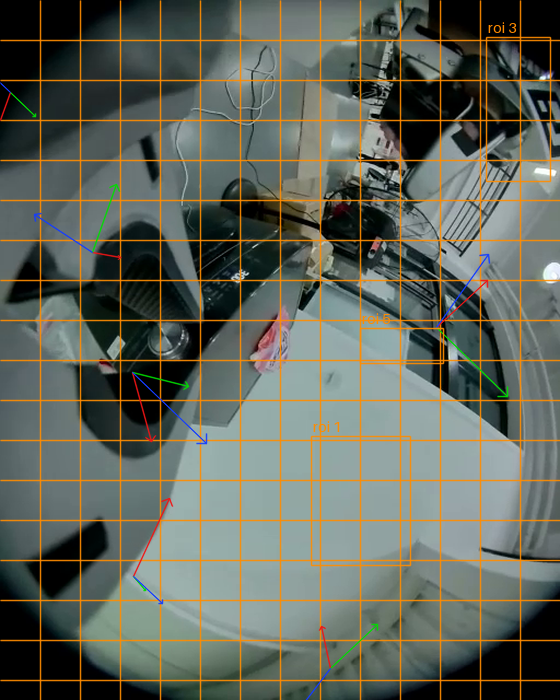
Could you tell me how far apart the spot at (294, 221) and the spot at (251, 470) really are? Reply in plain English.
Roughly 158.2 centimeters in a straight line.
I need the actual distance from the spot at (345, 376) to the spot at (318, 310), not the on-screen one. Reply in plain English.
They're about 94.4 centimeters apart.
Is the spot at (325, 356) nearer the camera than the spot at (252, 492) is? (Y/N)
N
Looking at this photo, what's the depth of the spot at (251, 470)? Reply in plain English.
The depth is 75.5 centimeters.
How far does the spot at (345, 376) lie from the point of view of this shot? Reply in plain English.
The camera is 106.4 centimeters from the spot at (345, 376).
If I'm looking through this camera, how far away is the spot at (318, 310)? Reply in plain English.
That's 179.0 centimeters.
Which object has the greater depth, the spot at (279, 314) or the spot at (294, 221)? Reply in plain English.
The spot at (294, 221) is more distant.
